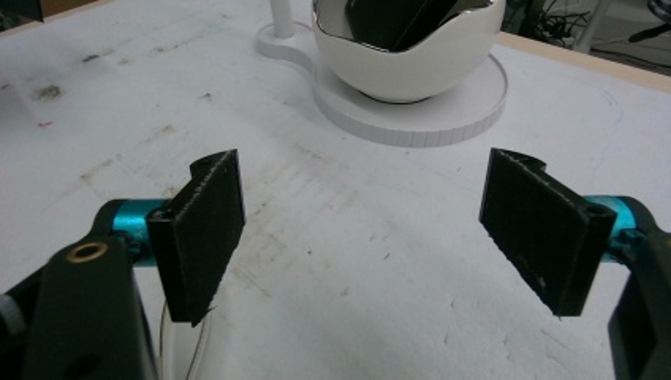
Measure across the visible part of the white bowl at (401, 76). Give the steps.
Physical span ~ 11.3 cm
Edge pixels: (320, 51), (488, 51)
Apparent span = 488 - 320 = 168 px
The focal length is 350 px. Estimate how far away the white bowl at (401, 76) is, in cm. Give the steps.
Distance = focal length * physical span / apparent span = 350 * 11.3 / 168 = 23.5 cm
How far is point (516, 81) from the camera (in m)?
0.309
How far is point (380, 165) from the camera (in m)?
0.242
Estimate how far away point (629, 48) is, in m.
1.583
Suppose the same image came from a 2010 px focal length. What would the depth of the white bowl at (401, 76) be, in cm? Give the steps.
Distance = focal length * physical span / apparent span = 2010 * 11.3 / 168 = 135.2 cm
